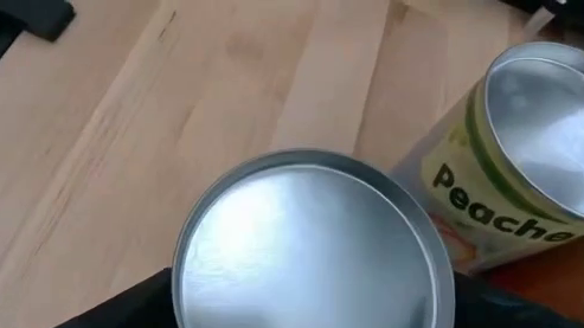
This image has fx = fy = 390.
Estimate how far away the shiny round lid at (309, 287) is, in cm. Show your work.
Physical span ≈ 6.6 cm
Edge pixels: (173, 287), (451, 287)
Apparent span = 451 − 173 = 278 px
Distance = focal length × physical span / apparent span = 390 × 6.6 / 278 = 9.3 cm
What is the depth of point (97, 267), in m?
0.175
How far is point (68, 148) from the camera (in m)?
0.192
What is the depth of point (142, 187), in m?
0.191
